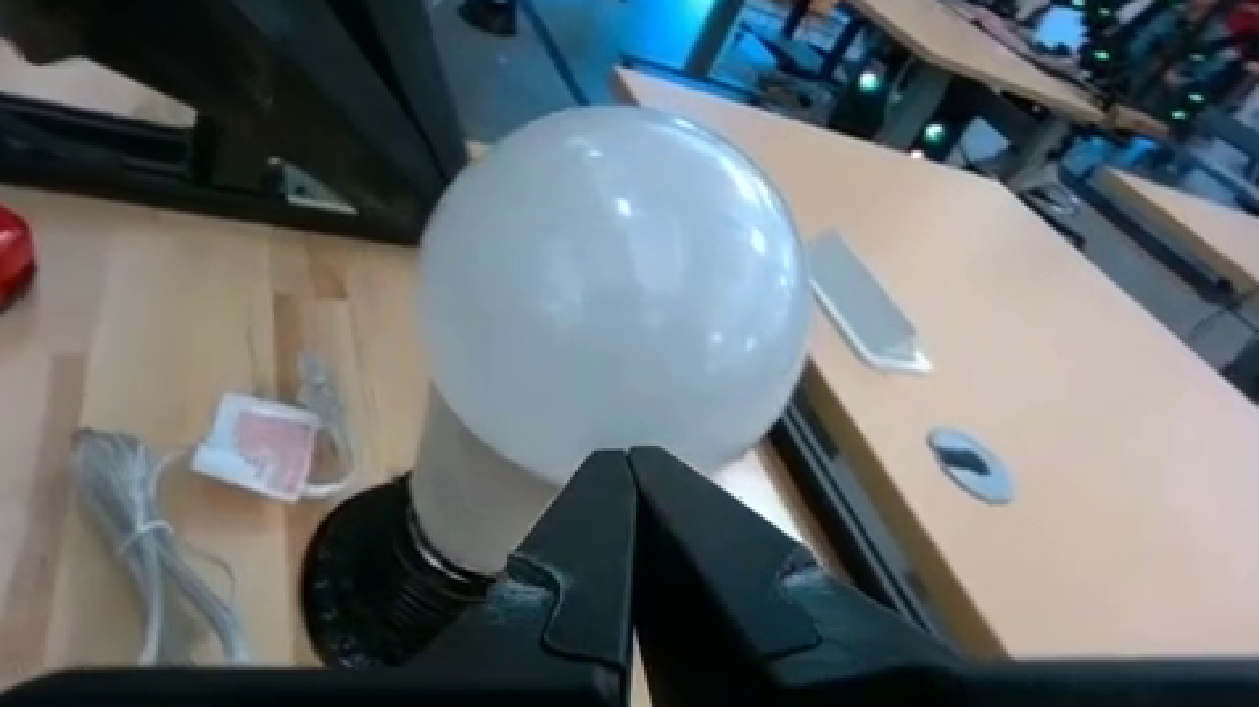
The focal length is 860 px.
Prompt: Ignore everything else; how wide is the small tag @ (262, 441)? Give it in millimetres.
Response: roughly 53mm

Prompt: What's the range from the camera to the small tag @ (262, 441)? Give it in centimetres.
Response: Roughly 42.7cm from the viewpoint.

